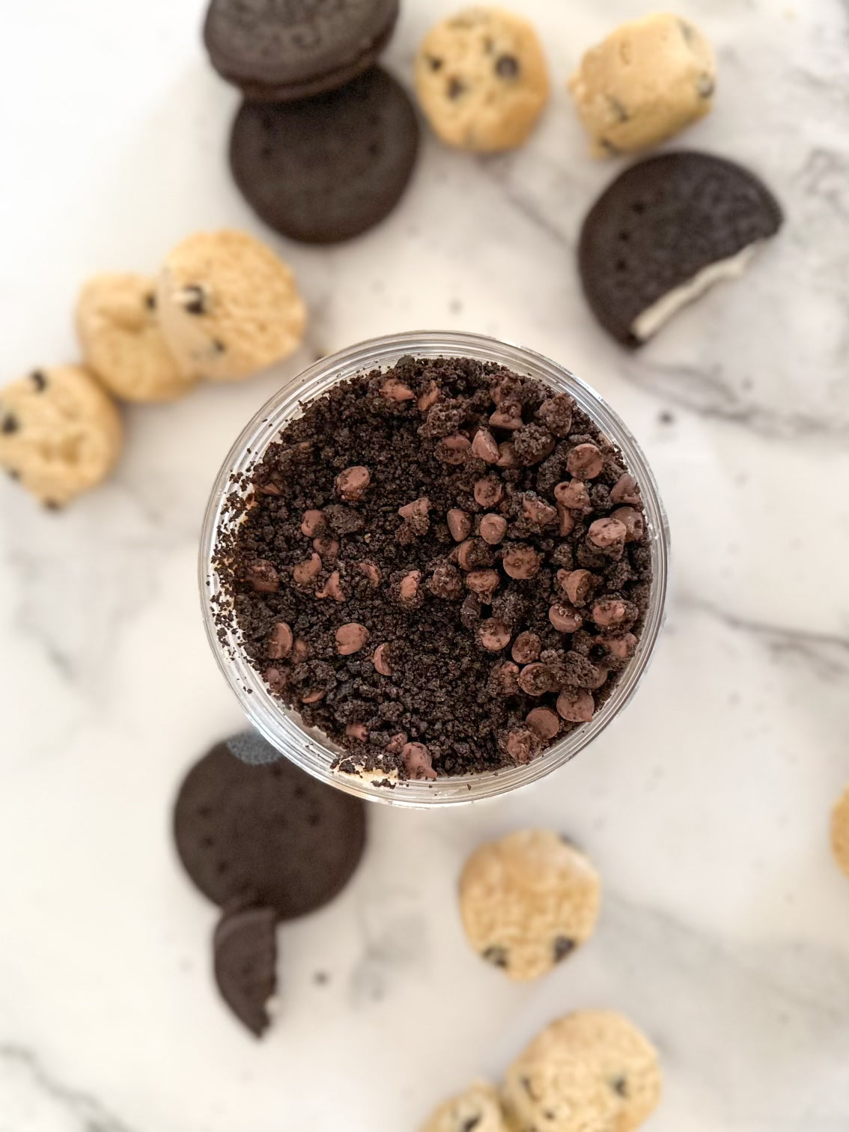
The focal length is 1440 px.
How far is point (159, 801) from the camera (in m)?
0.335
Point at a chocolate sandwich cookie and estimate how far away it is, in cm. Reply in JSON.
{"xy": [669, 239], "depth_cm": 31.2}
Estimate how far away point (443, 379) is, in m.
0.278
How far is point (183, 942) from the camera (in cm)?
33.5
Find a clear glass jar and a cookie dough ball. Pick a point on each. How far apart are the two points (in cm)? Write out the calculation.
Clear glass jar: at (254, 684), depth ≈ 29.2 cm
Cookie dough ball: at (227, 305), depth ≈ 30.9 cm
Offset across the image ≈ 8.0 cm
Depth offset = 30.9 - 29.2 = 1.7 cm
Straight-line distance = √(offset across the image² + depth offset²) = √(8.0² + 1.7²) = 8.2 cm
